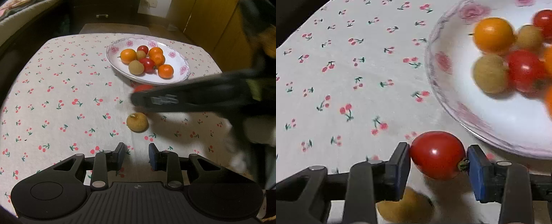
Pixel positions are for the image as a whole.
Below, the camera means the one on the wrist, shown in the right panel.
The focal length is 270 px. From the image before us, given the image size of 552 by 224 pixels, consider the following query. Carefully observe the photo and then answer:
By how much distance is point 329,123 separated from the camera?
9.46 inches

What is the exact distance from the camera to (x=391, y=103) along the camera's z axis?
0.23 m

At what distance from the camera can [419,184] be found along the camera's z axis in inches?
7.48

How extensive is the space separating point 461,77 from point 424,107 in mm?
40

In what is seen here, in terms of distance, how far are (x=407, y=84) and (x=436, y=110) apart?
4.1cm

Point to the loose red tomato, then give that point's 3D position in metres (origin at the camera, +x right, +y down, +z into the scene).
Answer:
(437,154), at (0.012, 0.022, 0.136)

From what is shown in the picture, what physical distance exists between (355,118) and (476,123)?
113 mm

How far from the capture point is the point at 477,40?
0.21m

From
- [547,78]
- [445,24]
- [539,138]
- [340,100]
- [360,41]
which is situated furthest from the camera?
[360,41]

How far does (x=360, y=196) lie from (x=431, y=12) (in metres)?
0.26

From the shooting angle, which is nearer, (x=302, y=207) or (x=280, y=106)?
(x=302, y=207)

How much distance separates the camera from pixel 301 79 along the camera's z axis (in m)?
0.28

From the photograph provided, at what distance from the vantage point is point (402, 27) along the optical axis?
29.1cm

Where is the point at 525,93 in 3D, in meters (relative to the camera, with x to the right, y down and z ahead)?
(0.087, -0.014, 0.198)

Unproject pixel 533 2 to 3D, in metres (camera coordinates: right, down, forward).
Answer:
(0.120, -0.110, 0.234)

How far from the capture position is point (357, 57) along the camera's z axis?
0.28 m

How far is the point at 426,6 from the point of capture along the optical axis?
0.997 ft

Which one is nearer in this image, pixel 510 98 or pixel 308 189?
pixel 308 189
